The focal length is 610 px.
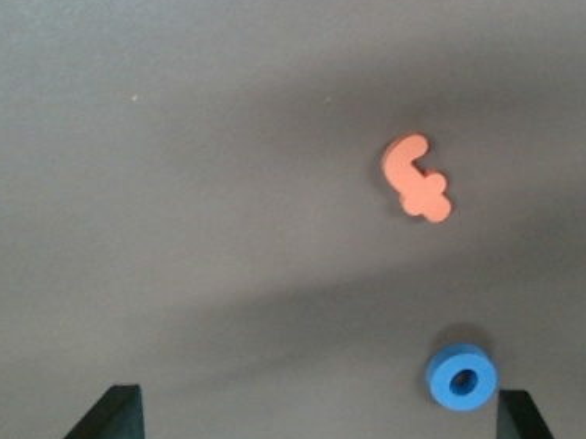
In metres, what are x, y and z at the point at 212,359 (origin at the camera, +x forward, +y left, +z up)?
(0.229, 0.028, -0.050)

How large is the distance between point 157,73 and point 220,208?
48mm

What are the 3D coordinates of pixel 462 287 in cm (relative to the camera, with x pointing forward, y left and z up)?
(21.9, -6.2, -2.5)

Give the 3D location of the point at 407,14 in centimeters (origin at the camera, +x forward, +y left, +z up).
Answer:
(18.8, -3.6, 6.5)

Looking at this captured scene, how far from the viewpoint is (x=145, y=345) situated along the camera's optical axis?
227 mm

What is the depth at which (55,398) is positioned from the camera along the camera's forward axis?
23.4 cm

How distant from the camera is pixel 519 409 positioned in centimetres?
13.2

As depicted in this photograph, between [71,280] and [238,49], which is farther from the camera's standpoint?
[71,280]

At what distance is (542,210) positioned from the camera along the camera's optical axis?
209 millimetres

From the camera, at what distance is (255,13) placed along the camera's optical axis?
0.189 m

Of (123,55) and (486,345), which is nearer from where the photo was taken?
(123,55)

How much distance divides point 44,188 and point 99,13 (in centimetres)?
6.0

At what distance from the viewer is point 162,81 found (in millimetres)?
196

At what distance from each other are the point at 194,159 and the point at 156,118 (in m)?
0.018

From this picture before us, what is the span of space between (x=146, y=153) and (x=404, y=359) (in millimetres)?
119

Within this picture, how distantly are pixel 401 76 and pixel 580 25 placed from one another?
0.062 metres

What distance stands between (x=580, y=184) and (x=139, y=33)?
157 mm

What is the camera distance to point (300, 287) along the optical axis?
21.9 cm

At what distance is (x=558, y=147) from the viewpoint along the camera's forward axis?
0.661 feet

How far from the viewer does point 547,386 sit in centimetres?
23.3
